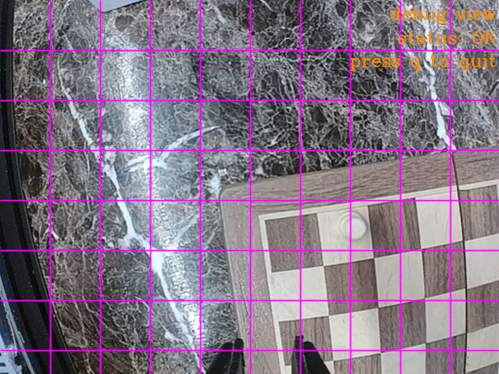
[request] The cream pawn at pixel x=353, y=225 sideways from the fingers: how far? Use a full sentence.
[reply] Relative to the jaws, the side-to-side position of the cream pawn at pixel x=353, y=225 is 49 millimeters right.
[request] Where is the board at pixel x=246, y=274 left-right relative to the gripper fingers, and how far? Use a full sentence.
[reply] The left-right offset of the board at pixel x=246, y=274 with respect to the end effector is 12 millimeters left.
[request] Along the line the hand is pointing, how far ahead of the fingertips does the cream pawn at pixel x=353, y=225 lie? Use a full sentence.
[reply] The gripper's remaining advance to be level with the cream pawn at pixel x=353, y=225 is 95 millimeters.
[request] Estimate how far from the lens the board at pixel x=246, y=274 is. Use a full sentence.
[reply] The photo places the board at pixel x=246, y=274 at a depth of 190 millimeters.
